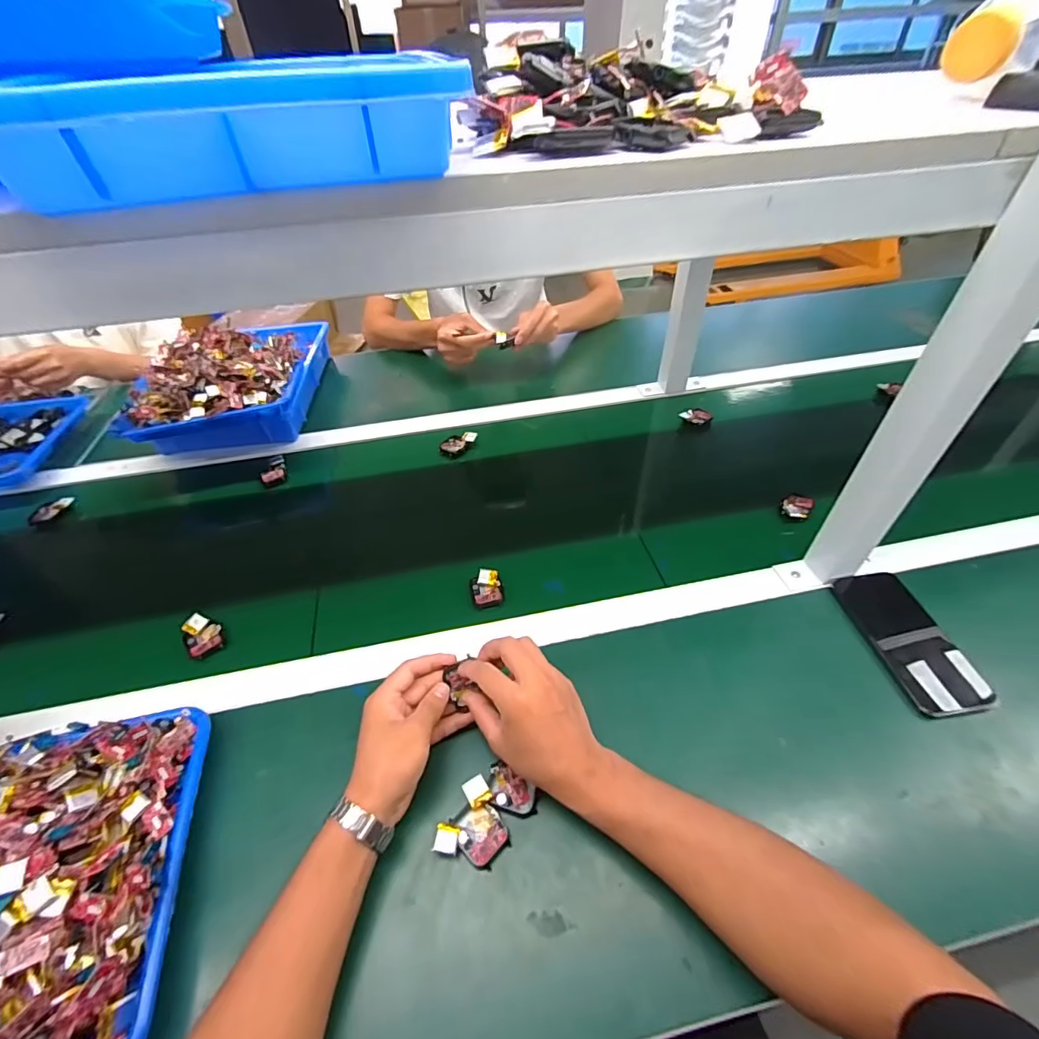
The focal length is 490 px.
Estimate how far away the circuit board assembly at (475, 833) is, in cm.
40.4
